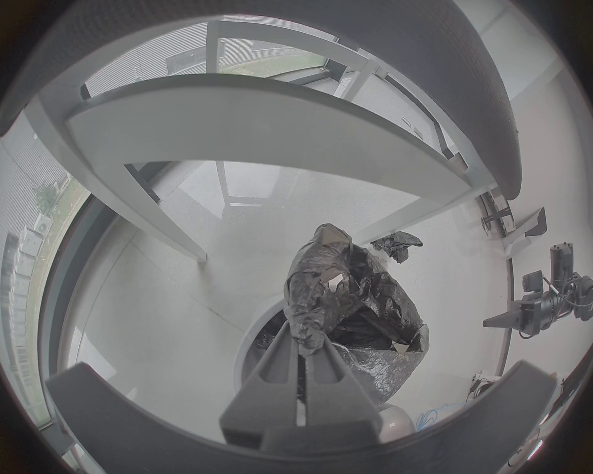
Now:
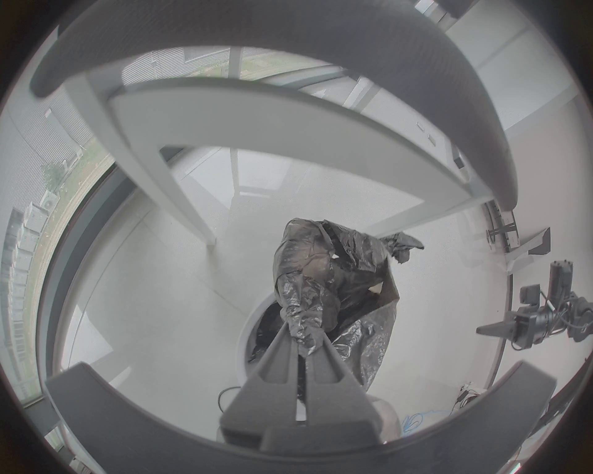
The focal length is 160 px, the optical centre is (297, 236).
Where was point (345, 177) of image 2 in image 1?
[336, 180]
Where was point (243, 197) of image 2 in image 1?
[234, 208]
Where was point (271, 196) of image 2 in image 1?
[261, 205]
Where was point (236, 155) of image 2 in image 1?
[222, 165]
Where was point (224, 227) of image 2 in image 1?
[214, 241]
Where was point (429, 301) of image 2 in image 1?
[431, 297]
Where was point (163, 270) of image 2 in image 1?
[155, 290]
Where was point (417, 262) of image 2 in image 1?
[416, 259]
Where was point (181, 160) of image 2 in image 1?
[168, 173]
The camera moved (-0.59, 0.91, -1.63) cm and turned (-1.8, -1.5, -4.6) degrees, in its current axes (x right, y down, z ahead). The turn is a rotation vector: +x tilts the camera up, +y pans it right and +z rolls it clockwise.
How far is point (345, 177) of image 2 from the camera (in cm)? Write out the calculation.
Same point in image 1: (336, 180)
Lens distortion: small
With the camera's turn undone = (336, 180) rotated by (1.8, 1.5, 4.6) degrees = (346, 177)
Parallax in x = 346 − 345 = 1 px, too small to triangulate
Estimated depth ≈ 59.8 cm
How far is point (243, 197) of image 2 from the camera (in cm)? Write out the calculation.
Same point in image 1: (234, 208)
Lens distortion: small
With the camera's turn undone = (234, 208) rotated by (1.8, 1.5, 4.6) degrees = (241, 198)
Parallax in x = 241 − 243 = -2 px, too small to triangulate
Estimated depth ≈ 44.7 cm
